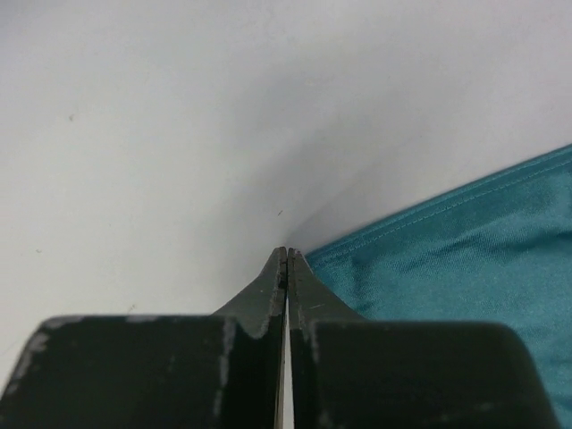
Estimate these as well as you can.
Question: How far is the spot at [63, 194] from me, looking through this camera, in centimeters?
Answer: 16 centimetres

Question: So how far away from us is the spot at [42, 30] in this picture, in centimeters?
Answer: 16 centimetres

Question: Work out how far the spot at [483, 265] is from the camera's viewpoint. Use centimeters.
Answer: 17 centimetres

Question: Compute the depth of the spot at [37, 407] in camera coordinates. Use centimeters.
Answer: 3 centimetres

Question: What distance is the spot at [281, 83] from the camera at, in centimeters?
Answer: 16 centimetres

Question: What distance is there between the spot at [44, 169] and the spot at [291, 261], in centimeters?
Answer: 12 centimetres

Question: When you look at this photo, can you tell me which of the two, the spot at [291, 261] or the spot at [44, 169], is positioned farther away from the camera that took it?
Answer: The spot at [44, 169]

